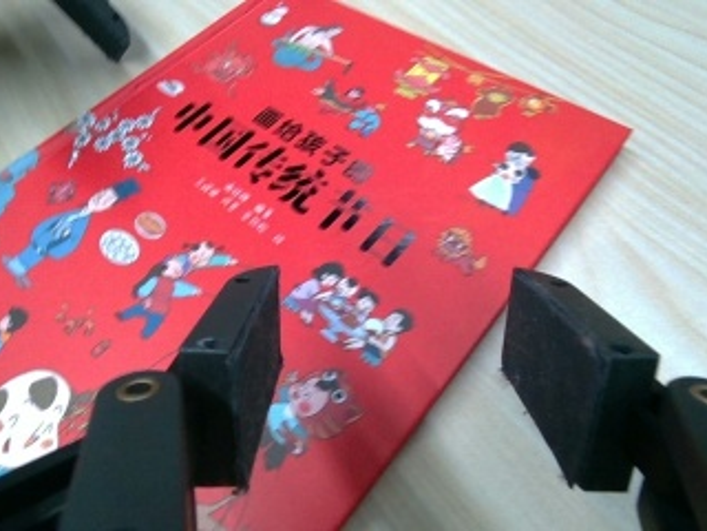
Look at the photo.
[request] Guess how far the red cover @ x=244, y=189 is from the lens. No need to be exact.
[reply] 168 millimetres
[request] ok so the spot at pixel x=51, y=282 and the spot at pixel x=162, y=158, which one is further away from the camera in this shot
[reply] the spot at pixel x=162, y=158
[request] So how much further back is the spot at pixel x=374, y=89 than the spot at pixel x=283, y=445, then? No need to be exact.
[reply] 63 millimetres
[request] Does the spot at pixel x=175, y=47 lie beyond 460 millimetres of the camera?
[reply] nope
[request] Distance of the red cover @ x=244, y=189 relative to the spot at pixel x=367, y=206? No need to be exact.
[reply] 44 millimetres
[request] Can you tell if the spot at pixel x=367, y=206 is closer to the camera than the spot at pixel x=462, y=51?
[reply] yep
